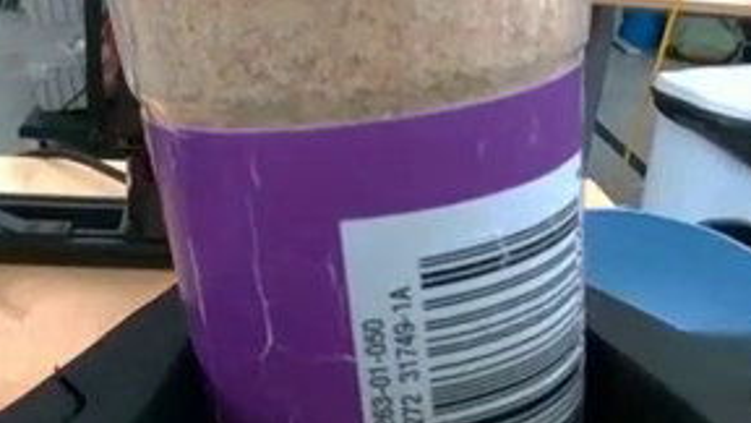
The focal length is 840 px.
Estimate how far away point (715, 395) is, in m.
0.070
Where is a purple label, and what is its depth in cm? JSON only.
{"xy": [374, 236], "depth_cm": 6.9}
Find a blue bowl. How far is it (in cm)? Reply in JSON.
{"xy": [663, 262], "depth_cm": 54.4}
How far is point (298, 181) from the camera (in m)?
0.069
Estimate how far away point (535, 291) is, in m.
0.074
